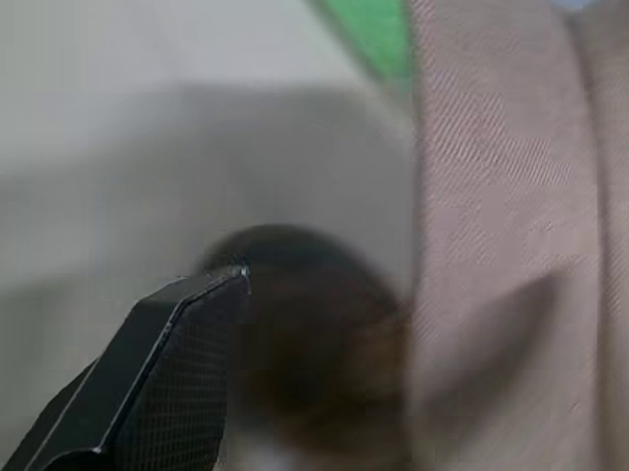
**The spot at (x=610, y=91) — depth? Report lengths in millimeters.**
Close to 130 mm.

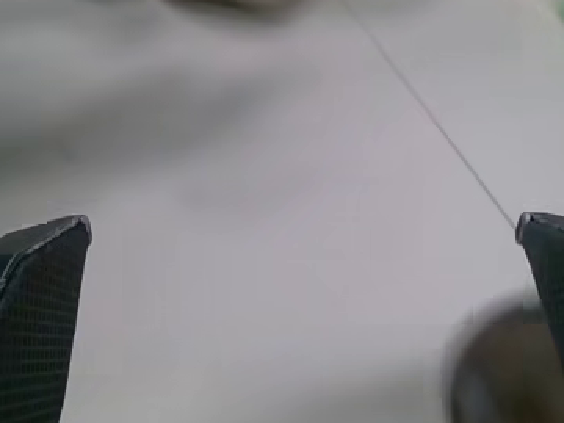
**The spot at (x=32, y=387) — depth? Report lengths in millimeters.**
Close to 72 mm.

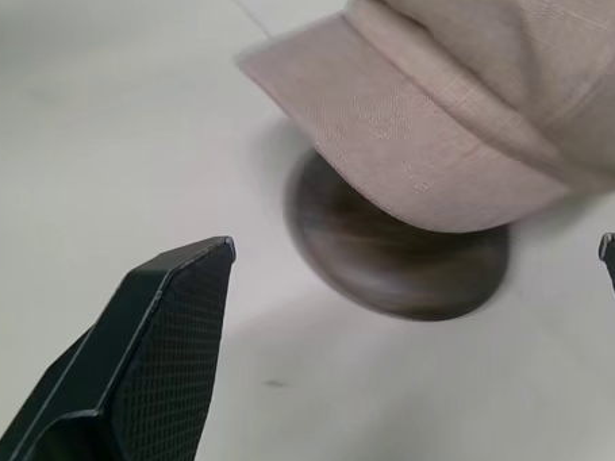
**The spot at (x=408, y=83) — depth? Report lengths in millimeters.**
Close to 222 mm.

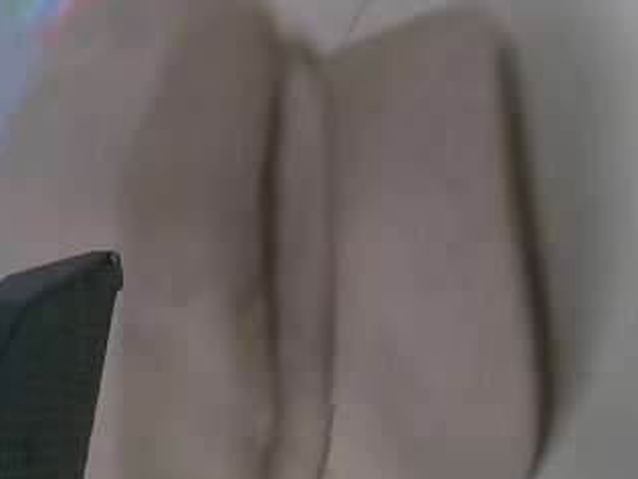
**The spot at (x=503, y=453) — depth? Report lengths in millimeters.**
Close to 191 mm.

